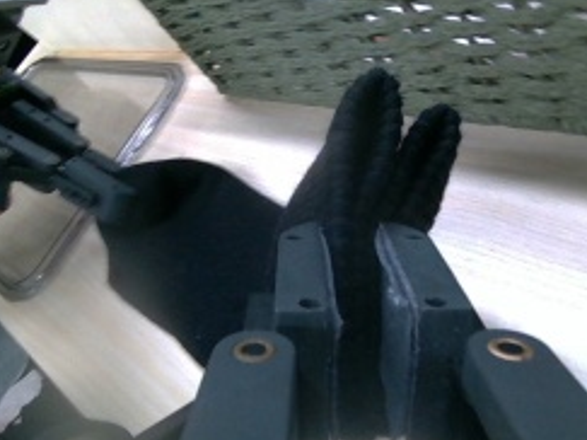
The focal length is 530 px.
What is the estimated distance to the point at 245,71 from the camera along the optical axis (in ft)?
0.98

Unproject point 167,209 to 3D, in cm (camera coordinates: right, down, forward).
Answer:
(-6.9, -0.6, 29.1)

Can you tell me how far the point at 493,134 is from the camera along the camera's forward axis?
8.53 inches

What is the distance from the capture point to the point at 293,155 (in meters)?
0.28

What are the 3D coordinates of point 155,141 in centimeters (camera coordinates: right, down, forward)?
(-9.4, -5.4, 36.3)

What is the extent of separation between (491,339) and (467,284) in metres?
0.12

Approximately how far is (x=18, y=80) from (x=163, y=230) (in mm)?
124

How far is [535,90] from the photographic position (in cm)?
18.8

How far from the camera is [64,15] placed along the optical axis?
18.27 inches

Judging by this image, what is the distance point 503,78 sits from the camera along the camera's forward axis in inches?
7.55

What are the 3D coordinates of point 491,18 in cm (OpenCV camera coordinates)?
(6.5, -6.6, 17.2)

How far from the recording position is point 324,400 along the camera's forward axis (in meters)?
0.08

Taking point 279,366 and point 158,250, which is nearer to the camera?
point 279,366

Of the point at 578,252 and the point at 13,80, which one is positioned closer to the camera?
the point at 578,252

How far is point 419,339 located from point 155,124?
328mm

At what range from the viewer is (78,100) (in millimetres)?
470

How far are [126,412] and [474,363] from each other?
0.715 ft

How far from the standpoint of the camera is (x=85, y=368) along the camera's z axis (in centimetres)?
27.8

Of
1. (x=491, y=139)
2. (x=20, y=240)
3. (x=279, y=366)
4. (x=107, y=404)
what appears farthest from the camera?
(x=20, y=240)

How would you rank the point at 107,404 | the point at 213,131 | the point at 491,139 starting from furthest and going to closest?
the point at 213,131 → the point at 107,404 → the point at 491,139

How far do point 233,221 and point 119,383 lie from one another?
3.85 inches

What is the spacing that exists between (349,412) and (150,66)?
0.38m

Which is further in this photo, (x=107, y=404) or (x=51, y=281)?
(x=51, y=281)
